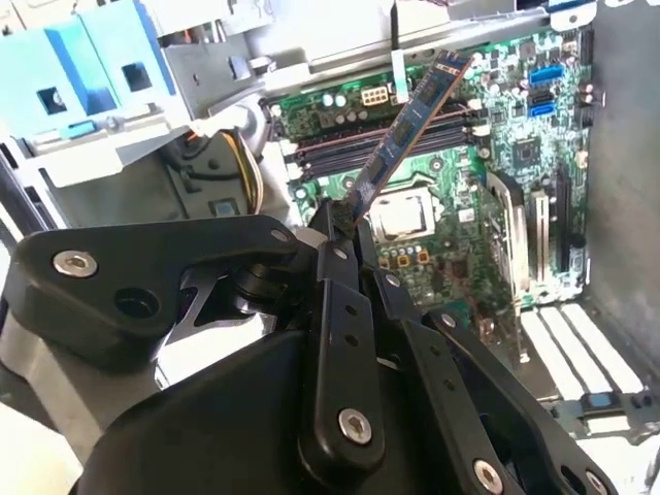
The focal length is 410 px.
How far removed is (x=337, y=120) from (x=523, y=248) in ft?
0.55

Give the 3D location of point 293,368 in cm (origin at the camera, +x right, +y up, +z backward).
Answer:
(-0.7, -2.3, -7.7)

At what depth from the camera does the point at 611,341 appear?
1.121ft

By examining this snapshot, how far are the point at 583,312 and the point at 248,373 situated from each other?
15.82 inches

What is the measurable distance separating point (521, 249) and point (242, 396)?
27.8 centimetres

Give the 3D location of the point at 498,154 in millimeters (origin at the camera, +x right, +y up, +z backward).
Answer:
(139, 76, -334)

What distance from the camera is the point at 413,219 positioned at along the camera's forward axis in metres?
0.36

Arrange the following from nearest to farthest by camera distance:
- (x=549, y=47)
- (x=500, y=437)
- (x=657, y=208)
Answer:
(x=500, y=437) → (x=657, y=208) → (x=549, y=47)

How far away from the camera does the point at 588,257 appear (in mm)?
371

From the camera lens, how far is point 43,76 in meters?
0.18

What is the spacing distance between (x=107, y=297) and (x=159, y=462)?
0.092ft

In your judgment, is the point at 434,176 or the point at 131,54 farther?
the point at 434,176

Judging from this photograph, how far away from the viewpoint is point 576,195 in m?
0.34

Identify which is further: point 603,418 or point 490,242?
point 490,242

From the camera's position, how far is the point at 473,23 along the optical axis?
30.2 cm

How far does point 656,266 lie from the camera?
27.6 centimetres

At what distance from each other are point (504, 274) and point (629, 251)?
0.301 feet

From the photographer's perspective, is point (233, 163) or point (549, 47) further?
point (233, 163)

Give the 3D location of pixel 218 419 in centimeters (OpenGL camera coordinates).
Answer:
(-1.7, -2.6, -6.1)

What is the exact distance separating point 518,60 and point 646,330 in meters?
0.23

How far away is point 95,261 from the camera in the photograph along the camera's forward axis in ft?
0.23

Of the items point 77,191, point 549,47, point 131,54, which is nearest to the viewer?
point 131,54

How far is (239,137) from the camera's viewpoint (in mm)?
341
